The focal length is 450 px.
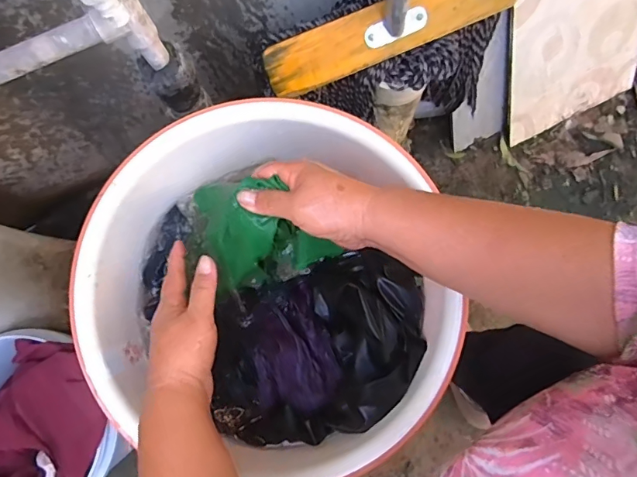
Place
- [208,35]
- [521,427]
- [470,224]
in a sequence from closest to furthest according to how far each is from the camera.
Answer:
1. [521,427]
2. [470,224]
3. [208,35]

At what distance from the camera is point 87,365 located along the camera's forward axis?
0.413 metres

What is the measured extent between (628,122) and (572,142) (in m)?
0.125

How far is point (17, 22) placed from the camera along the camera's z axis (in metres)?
0.507

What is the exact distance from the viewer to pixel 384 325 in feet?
1.422

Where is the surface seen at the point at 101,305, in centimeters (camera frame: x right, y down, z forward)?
(-21.4, 6.6, 44.0)

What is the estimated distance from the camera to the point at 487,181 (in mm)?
926

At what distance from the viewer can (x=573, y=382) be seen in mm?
299

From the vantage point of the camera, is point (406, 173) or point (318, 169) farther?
point (406, 173)

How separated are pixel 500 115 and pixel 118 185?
74.9 cm

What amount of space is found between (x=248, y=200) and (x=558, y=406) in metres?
0.264

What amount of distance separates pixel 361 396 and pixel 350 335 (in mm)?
60

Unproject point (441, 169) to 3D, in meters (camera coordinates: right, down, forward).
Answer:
(0.253, -0.143, 0.922)

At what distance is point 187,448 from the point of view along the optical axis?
12.60 inches

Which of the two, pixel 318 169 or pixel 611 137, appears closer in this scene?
pixel 318 169

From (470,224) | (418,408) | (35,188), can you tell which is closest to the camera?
(470,224)

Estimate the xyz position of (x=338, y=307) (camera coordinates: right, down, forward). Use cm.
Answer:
(1.9, 6.7, 43.8)

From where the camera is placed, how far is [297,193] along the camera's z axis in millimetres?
354

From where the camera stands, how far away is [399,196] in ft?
1.114

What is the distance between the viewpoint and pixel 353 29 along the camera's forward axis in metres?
0.596

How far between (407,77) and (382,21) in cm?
8.2

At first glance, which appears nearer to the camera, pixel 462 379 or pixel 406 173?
pixel 406 173

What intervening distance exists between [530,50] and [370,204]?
65.2 cm
